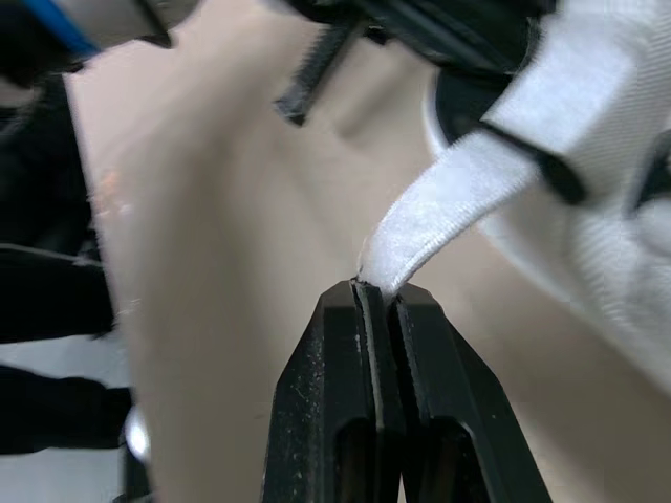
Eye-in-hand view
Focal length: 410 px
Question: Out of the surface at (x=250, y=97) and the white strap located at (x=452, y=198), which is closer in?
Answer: the white strap located at (x=452, y=198)

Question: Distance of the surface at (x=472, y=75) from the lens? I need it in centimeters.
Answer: 11.4 centimeters

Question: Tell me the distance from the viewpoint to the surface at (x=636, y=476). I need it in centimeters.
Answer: 8.9 centimeters

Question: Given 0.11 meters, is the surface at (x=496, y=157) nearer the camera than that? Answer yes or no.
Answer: yes

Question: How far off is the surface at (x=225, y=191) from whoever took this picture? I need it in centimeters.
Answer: 19.6 centimeters

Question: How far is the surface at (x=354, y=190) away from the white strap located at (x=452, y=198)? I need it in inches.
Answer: 3.4 inches

